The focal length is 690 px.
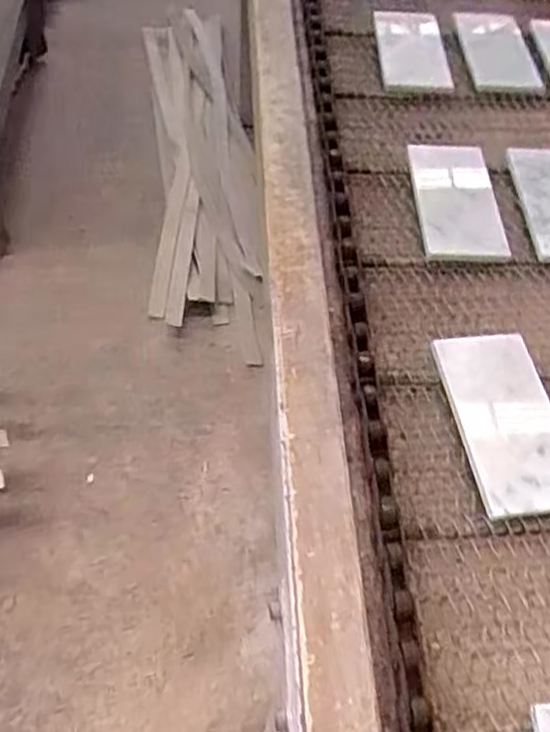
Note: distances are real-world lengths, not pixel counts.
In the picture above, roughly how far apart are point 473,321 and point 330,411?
6.99 inches

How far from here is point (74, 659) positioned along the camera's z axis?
47.71 inches

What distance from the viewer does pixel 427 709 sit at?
42.5cm

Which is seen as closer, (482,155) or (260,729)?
(482,155)

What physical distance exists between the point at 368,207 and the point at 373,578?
38.5cm

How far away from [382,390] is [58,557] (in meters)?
0.960

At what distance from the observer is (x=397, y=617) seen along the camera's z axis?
1.506ft

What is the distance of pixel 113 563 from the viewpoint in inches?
51.97

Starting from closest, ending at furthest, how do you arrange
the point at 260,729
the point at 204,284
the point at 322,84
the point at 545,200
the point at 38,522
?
1. the point at 545,200
2. the point at 322,84
3. the point at 260,729
4. the point at 38,522
5. the point at 204,284

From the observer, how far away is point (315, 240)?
2.193ft

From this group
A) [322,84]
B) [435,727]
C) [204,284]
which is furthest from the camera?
[204,284]

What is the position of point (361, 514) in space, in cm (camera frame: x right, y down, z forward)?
(6.5, 11.1, 51.4)

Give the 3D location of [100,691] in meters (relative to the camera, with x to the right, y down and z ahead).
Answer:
(-0.296, 0.552, 1.178)

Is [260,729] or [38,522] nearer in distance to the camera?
[260,729]

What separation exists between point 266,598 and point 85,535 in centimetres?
37.2

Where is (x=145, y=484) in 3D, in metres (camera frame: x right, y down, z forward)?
(-0.266, 0.243, 1.423)

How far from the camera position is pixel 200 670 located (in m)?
1.202

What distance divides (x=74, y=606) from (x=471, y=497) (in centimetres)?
96.7

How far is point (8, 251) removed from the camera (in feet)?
5.879

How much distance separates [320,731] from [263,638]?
866mm

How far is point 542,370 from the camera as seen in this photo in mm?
605

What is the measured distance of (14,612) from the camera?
49.19 inches

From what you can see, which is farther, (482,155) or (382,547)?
(482,155)
